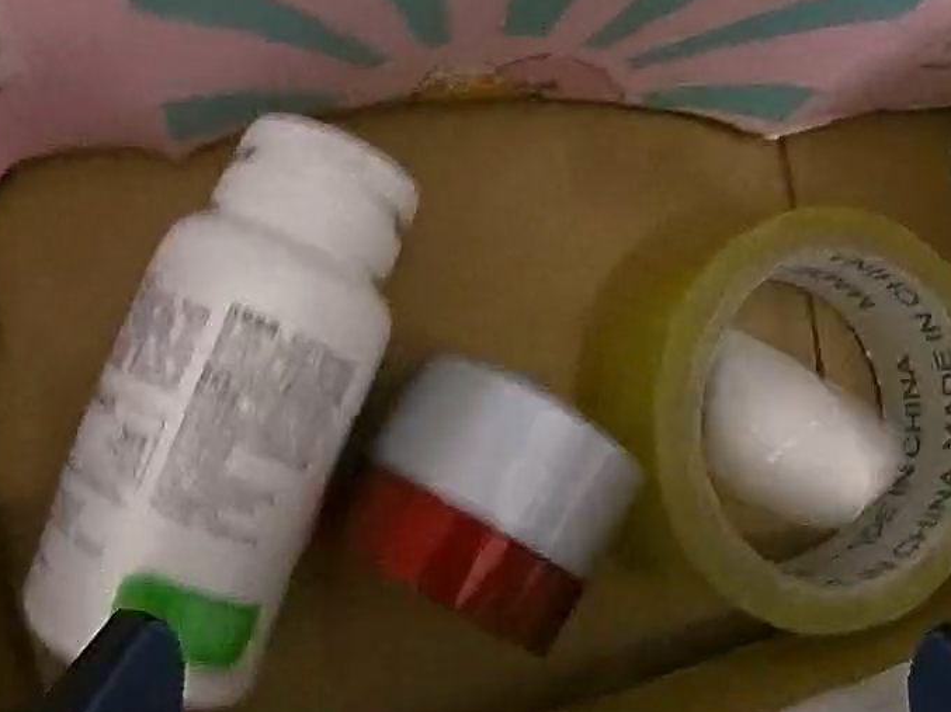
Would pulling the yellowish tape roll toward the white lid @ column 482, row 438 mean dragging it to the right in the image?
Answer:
No.
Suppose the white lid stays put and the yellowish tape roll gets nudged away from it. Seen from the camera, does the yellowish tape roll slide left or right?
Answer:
Right.
